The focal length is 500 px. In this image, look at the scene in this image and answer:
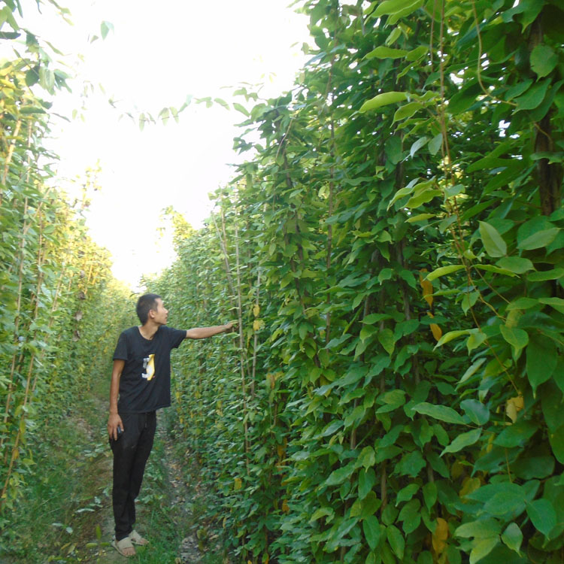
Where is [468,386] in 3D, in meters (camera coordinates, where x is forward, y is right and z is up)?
(1.66, 0.62, -0.35)

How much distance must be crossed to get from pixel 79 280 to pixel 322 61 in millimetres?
7263

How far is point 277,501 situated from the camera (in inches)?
133

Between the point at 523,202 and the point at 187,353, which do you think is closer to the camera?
the point at 523,202

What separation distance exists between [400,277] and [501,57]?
80 cm

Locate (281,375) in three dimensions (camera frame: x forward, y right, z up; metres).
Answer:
(3.21, 0.00, -0.60)

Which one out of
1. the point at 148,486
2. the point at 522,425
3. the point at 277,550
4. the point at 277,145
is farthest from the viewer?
the point at 148,486

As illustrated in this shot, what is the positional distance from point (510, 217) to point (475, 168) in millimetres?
140

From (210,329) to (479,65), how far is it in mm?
3357

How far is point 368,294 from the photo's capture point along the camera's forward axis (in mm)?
1755

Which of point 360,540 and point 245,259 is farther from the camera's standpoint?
point 245,259

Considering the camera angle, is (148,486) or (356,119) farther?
(148,486)

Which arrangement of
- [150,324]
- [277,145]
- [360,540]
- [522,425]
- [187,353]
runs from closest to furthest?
[522,425], [360,540], [277,145], [150,324], [187,353]

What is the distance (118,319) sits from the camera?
1368cm

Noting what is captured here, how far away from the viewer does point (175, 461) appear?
6879 mm

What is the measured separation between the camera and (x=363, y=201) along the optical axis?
6.22ft

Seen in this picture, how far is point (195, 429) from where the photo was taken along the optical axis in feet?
19.2

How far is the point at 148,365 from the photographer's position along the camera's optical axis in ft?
13.9

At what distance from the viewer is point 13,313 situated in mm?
3068

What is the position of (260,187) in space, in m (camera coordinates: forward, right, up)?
(2.84, -0.12, 0.54)

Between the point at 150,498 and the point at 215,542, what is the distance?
103 cm

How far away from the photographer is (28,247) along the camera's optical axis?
3.69 m

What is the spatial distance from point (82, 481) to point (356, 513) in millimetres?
4784
